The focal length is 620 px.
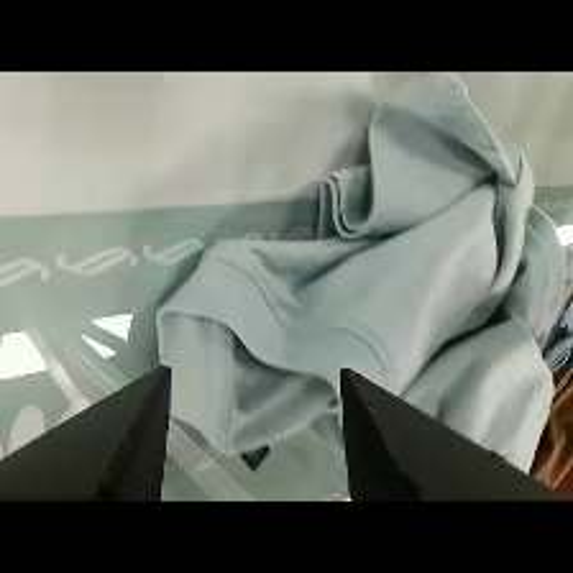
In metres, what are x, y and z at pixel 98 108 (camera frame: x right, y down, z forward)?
(-0.053, -0.059, 0.194)

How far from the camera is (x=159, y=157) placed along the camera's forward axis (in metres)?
0.217

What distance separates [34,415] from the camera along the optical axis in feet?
0.736

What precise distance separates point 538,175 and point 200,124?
325mm

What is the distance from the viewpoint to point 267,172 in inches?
10.18

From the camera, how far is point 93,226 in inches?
8.25

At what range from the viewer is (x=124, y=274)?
8.95 inches

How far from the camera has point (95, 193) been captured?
8.06 inches

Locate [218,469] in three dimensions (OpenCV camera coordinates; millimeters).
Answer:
(-26, 92, 327)

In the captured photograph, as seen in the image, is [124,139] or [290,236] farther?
[290,236]

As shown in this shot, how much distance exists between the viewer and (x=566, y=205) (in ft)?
1.712

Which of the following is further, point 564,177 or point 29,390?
point 564,177

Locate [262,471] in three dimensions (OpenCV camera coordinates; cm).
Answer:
(-0.3, 10.3, 35.9)

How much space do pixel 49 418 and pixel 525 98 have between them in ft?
1.111

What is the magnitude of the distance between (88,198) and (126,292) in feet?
0.140

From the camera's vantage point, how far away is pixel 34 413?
0.735ft

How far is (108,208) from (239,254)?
65 millimetres

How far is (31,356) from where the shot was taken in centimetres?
21.3

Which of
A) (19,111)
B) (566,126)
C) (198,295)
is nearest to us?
(19,111)

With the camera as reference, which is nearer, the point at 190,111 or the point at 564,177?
the point at 190,111

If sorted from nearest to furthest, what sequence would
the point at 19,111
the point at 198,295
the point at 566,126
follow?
the point at 19,111
the point at 198,295
the point at 566,126

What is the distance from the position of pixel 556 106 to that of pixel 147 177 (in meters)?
0.332

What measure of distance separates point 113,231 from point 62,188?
0.026 m
